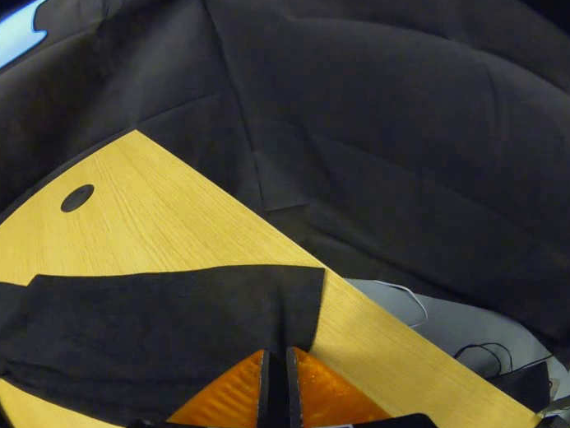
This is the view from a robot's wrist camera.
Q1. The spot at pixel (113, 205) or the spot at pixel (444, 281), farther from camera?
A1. spot at pixel (444, 281)

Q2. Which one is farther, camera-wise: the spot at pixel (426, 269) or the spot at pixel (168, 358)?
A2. spot at pixel (426, 269)

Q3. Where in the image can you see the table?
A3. (145, 216)

